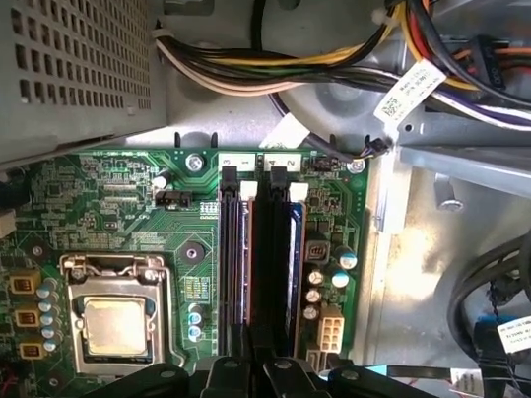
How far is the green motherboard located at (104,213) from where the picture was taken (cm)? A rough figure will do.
18 centimetres or so.
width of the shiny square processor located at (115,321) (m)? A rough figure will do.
My estimate is 0.03 metres.
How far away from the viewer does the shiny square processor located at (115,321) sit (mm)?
I'd estimate 192 millimetres.
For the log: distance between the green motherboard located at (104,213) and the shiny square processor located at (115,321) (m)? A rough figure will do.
Best guess: 0.05 metres.
